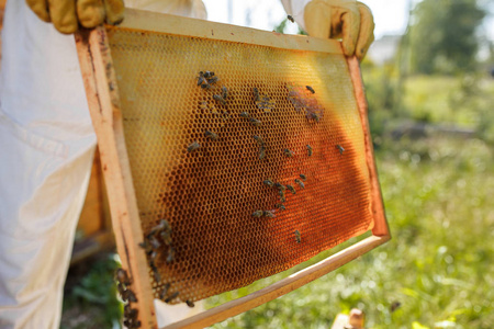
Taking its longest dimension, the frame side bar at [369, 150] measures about 0.281 m.
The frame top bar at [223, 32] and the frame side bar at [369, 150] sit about 0.319 m from each other.
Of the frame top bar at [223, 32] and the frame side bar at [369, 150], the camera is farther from the frame side bar.
